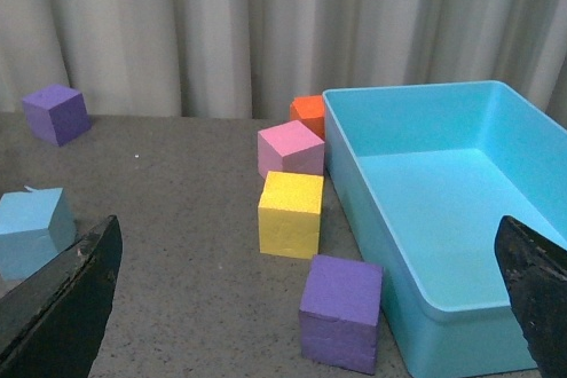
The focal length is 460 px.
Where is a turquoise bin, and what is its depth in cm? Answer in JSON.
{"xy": [433, 160], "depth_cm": 58.8}
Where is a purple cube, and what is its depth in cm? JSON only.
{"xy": [341, 298], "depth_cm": 33.9}
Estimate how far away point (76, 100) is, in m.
0.64
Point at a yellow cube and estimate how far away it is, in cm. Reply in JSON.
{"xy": [290, 203], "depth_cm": 42.5}
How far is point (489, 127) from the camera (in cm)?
58.8
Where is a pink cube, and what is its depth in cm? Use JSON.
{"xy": [290, 148], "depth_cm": 51.1}
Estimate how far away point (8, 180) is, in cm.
56.8
